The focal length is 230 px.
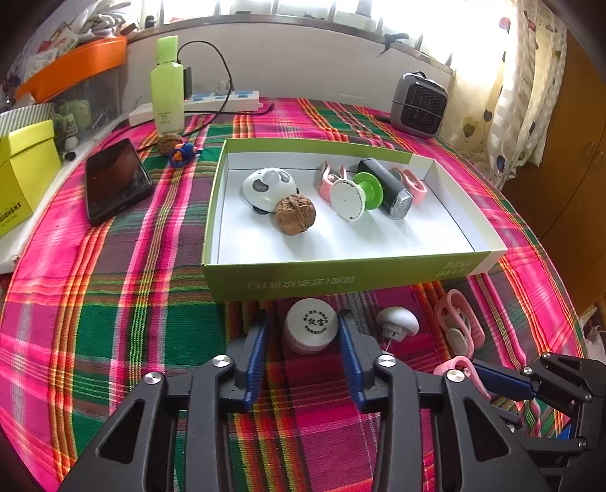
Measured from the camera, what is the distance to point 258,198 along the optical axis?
169 mm

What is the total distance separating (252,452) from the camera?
82mm

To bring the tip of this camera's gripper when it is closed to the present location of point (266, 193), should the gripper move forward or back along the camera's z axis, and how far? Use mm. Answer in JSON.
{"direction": "forward", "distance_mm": 39}

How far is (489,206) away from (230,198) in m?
0.36

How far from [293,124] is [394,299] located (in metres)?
0.30

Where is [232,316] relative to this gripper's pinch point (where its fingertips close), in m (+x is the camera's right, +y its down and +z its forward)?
(-0.040, -0.001, -0.005)

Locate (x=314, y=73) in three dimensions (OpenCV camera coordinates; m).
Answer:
(0.028, -0.467, 0.458)

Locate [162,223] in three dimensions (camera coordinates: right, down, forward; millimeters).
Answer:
(-111, -27, 159)

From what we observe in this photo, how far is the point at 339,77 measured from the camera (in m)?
0.47

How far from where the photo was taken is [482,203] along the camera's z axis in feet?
0.89

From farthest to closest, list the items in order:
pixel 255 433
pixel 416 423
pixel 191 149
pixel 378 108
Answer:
pixel 378 108, pixel 191 149, pixel 255 433, pixel 416 423

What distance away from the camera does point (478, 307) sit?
5.99 inches

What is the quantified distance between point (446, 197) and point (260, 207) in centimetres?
20.6

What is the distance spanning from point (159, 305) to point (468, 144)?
86.6 centimetres

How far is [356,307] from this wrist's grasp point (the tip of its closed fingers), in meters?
0.04

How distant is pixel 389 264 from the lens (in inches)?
4.89

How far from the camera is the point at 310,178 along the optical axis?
0.713 ft

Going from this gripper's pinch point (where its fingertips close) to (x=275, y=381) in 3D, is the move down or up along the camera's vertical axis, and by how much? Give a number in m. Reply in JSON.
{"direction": "down", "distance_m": 0.029}

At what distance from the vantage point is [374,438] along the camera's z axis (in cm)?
9.1

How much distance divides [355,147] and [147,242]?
209 mm

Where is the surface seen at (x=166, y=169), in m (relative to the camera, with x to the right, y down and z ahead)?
(-0.147, -0.095, 0.207)

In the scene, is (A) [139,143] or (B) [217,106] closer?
(A) [139,143]

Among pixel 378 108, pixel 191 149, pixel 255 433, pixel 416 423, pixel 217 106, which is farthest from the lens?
pixel 378 108

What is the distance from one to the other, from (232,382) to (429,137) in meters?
0.54

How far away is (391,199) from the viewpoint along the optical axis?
0.19 meters

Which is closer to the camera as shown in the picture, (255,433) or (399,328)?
(255,433)

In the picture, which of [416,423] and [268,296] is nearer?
[416,423]
